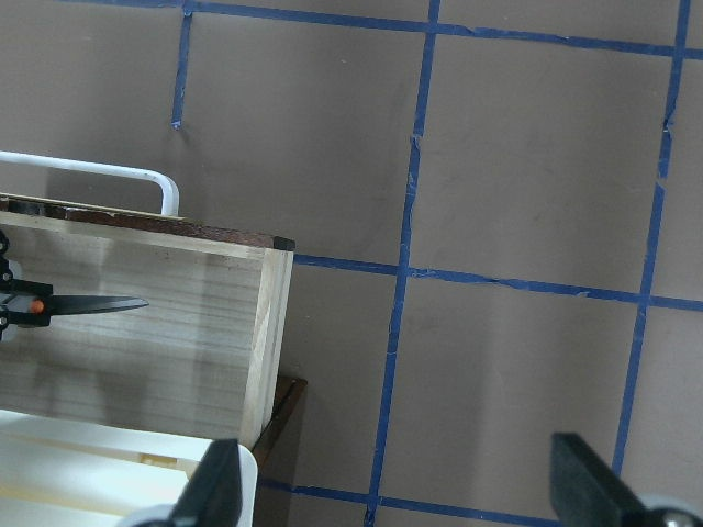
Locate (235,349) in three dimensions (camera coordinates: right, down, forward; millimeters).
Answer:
(-95, 69, 393)

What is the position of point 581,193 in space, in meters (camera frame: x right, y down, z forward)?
(0.219, -0.065, 0.497)

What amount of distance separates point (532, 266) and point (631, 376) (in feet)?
0.48

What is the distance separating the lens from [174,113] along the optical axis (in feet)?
1.69

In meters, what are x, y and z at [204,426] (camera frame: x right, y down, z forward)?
(-0.120, 0.130, 0.397)

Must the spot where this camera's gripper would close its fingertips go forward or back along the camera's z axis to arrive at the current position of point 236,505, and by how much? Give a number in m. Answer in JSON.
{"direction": "back", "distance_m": 0.018}

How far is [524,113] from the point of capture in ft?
1.63

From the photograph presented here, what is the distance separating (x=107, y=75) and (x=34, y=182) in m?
0.14

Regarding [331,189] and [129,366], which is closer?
[129,366]

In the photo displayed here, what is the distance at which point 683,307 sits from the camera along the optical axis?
0.50 meters

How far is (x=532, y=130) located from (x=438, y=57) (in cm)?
11.6

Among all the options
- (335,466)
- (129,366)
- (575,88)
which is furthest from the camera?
(335,466)

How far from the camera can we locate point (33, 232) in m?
0.40

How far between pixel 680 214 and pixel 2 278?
1.868ft

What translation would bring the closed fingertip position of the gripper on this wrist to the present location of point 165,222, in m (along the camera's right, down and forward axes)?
(-0.137, -0.085, 0.174)

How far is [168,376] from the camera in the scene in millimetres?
398

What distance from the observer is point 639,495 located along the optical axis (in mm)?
510

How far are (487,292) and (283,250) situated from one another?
23.9 centimetres

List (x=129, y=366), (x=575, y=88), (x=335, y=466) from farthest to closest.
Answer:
(x=335, y=466)
(x=575, y=88)
(x=129, y=366)

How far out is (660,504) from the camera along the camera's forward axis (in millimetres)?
508

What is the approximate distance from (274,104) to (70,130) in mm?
213

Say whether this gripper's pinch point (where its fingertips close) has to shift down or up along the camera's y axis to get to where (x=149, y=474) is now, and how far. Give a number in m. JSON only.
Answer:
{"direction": "down", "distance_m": 0.055}

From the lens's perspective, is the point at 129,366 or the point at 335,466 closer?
the point at 129,366

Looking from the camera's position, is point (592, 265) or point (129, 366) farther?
point (592, 265)

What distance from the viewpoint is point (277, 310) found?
372mm

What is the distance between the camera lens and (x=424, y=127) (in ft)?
1.65

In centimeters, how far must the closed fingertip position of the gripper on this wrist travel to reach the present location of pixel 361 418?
37.6
